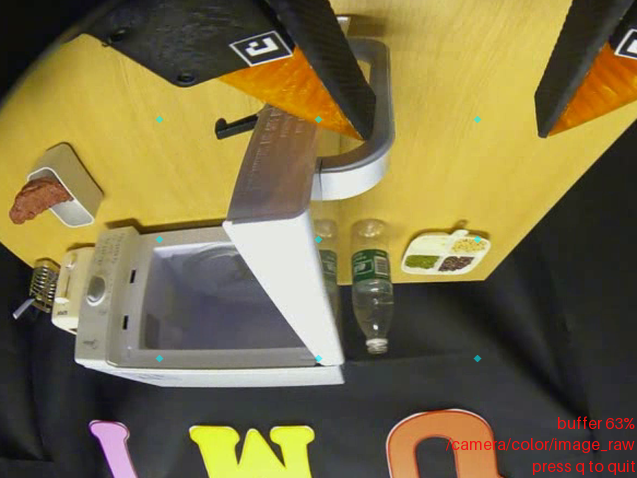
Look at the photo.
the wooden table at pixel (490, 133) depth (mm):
340
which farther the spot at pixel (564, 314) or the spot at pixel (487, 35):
spot at pixel (564, 314)
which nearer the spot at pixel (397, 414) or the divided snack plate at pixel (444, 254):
divided snack plate at pixel (444, 254)
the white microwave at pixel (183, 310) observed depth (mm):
569
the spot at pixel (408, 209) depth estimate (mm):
492
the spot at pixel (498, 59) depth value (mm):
253
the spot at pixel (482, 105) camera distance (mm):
307
